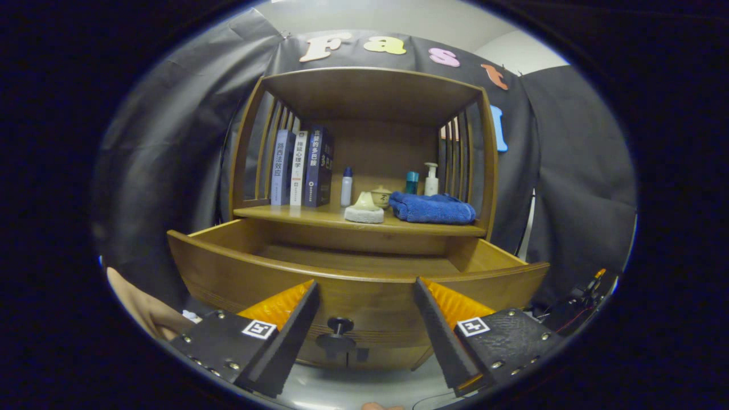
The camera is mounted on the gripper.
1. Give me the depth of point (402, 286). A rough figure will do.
around 15 centimetres
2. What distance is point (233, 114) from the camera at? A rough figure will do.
around 55 centimetres
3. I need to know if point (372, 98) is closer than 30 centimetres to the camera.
no
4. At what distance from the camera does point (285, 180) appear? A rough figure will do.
around 50 centimetres
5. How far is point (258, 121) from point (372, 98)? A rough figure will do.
around 55 centimetres
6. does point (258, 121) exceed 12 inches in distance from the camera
yes
